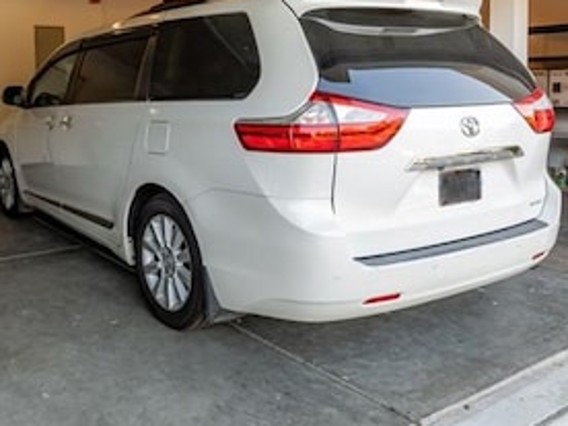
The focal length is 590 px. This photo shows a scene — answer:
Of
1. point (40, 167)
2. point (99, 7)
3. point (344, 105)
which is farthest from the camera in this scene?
point (99, 7)

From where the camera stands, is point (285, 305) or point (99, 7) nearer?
point (285, 305)

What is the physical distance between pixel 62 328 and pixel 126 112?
1192 millimetres

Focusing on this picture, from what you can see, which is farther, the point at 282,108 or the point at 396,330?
the point at 396,330

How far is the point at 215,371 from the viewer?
268 centimetres

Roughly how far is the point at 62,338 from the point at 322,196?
5.00 feet

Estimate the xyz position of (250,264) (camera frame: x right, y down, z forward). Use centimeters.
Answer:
(-15, 20, 245)

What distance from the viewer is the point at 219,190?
2.51 metres

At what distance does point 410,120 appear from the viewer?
2330 mm

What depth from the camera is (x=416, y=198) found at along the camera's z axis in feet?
7.99

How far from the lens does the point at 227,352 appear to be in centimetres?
285

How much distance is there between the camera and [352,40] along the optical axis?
7.75 ft

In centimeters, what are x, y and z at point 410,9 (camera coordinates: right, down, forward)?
(52, -87, 258)

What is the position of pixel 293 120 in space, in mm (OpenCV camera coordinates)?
(23, -350, 2226)

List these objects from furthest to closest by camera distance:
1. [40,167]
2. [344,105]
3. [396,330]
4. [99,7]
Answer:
1. [99,7]
2. [40,167]
3. [396,330]
4. [344,105]

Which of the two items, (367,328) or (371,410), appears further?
(367,328)

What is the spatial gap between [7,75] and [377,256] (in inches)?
241

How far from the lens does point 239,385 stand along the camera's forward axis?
2587 millimetres

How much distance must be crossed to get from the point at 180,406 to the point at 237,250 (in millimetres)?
645

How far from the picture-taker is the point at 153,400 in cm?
241

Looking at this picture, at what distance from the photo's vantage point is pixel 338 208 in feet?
7.47

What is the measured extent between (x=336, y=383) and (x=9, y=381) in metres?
1.38

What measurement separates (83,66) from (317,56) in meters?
2.10
